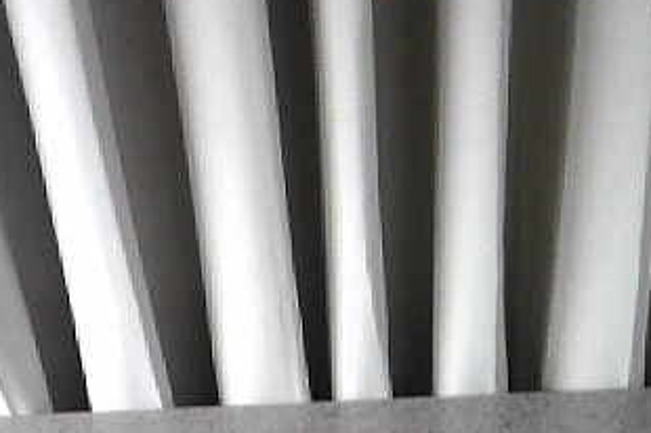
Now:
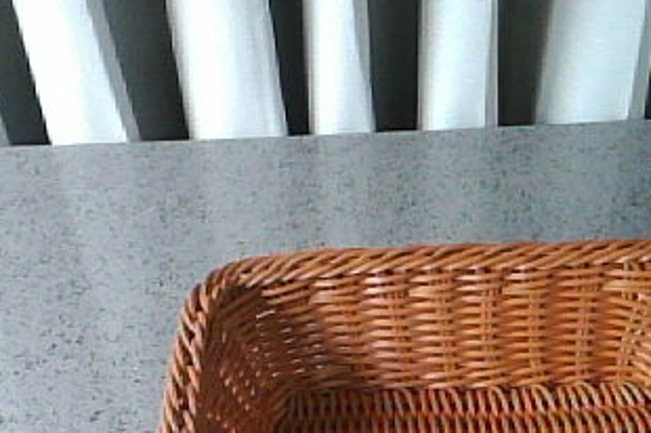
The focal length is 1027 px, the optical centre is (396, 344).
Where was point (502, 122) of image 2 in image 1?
[511, 389]
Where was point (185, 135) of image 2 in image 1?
[216, 401]
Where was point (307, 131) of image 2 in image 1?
[329, 397]
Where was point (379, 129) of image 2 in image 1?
[396, 395]
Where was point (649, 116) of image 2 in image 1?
[649, 384]
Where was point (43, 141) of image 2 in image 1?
[84, 408]
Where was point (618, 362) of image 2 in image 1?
out of view
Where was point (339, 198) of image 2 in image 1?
out of view
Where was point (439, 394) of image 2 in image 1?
out of view
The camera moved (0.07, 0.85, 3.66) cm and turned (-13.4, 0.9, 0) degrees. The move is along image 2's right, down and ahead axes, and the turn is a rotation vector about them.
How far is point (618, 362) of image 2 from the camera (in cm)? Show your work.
Same point in image 1: out of view, so can't triangulate
Depth by eye ≈ 47.3 cm
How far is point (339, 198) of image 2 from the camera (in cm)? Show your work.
Same point in image 1: out of view, so can't triangulate
Depth by eye ≈ 61.3 cm
